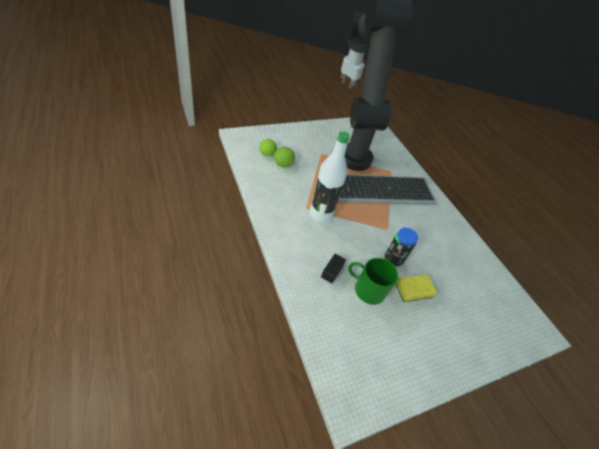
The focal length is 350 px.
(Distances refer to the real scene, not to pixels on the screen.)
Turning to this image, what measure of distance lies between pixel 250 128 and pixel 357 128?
426 millimetres

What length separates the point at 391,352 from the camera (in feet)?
2.841

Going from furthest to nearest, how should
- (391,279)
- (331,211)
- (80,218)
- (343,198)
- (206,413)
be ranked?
(80,218) > (206,413) > (343,198) > (331,211) > (391,279)

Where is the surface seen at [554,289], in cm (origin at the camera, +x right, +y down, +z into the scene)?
(141.5, 36.1, 196.5)

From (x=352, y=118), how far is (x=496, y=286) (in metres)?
0.692

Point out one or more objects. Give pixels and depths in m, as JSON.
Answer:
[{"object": "box", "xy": [333, 267], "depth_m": 0.957}, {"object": "bottle", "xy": [330, 181], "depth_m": 0.978}, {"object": "keyboard", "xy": [386, 190], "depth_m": 1.223}, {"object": "jar", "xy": [401, 246], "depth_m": 0.966}]

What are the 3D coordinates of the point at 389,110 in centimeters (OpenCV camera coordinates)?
(29.1, -36.7, 114.3)

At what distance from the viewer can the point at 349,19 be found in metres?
1.246

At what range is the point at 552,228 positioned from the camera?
2.294 metres

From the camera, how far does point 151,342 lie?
1461mm

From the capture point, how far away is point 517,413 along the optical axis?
1494mm

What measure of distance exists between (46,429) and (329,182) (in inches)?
50.61

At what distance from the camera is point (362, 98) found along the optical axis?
1147mm

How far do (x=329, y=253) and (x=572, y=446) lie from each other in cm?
137.1

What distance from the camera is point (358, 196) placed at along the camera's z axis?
46.50 inches

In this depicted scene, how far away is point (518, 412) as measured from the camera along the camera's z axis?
59.06 inches

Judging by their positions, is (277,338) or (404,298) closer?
(404,298)

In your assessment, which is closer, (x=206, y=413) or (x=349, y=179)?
(x=349, y=179)
